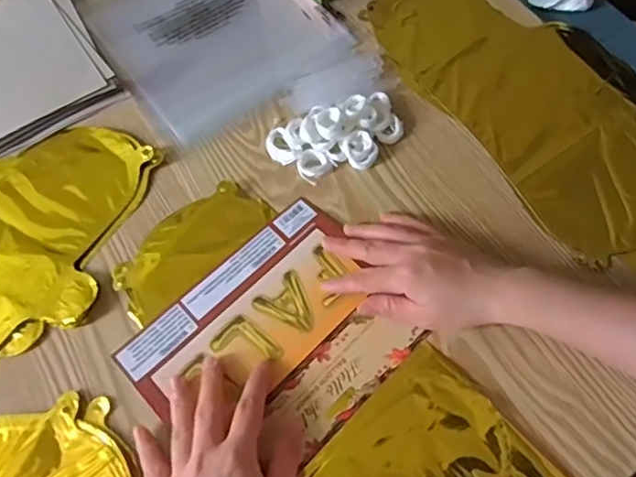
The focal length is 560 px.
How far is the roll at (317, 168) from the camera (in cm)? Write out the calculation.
Endpoints: (299, 174), (327, 155)
Physical size ≈ 3.0 cm
Apparent size = √((327 − 299)² + (174 − 155)²) = 34 px
Depth = focal length × physical size ÷ apparent size = 560 × 3.0 ÷ 34 = 49.4 cm
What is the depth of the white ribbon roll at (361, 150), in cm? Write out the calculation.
Endpoints: (348, 135), (372, 166)
Physical size ≈ 3.5 cm
Apparent size = √((372 − 348)² + (166 − 135)²) = 39 px
Depth = focal length × physical size ÷ apparent size = 560 × 3.5 ÷ 39 = 50.3 cm
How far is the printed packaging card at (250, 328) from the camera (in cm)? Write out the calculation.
Endpoints: (141, 398), (341, 229)
Physical size ≈ 20.2 cm
Apparent size = √((341 − 141)² + (398 − 229)²) = 262 px
Depth = focal length × physical size ÷ apparent size = 560 × 20.2 ÷ 262 = 43.2 cm
